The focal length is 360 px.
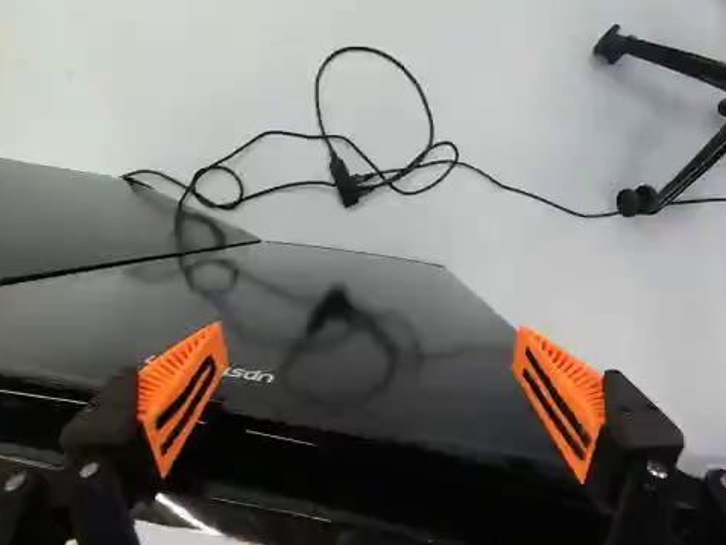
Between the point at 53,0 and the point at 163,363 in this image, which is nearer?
the point at 163,363

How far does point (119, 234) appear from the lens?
53.4 centimetres

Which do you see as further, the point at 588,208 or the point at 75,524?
the point at 588,208

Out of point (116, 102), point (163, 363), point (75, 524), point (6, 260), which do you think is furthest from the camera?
point (116, 102)

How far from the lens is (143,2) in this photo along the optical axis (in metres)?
0.901

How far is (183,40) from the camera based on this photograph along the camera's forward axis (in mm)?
906

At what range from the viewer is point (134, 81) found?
0.929 m

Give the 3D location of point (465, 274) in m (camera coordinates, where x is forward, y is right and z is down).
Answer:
(0.935, 0.266, 0.004)

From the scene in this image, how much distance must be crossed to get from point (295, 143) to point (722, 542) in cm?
95.8

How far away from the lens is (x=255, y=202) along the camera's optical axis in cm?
94.7

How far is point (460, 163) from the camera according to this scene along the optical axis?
2.949ft

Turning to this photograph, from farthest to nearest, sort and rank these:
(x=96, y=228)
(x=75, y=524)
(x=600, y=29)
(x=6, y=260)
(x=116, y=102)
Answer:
(x=116, y=102) → (x=600, y=29) → (x=96, y=228) → (x=6, y=260) → (x=75, y=524)

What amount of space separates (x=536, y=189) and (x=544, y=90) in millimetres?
241

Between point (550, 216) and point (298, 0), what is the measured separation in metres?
0.832

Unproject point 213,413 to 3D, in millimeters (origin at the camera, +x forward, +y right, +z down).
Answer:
(164, -66, 63)

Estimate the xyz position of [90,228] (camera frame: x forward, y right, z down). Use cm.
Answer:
(50.4, -37.8, -6.1)

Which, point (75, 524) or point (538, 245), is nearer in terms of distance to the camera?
point (75, 524)

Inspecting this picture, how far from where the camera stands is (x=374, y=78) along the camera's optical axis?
2.909 feet

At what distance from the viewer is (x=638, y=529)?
89mm

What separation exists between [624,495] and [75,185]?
2.853 feet

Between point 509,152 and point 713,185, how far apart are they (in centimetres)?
51.5

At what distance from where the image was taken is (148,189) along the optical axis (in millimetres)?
936

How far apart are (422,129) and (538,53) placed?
13.11 inches
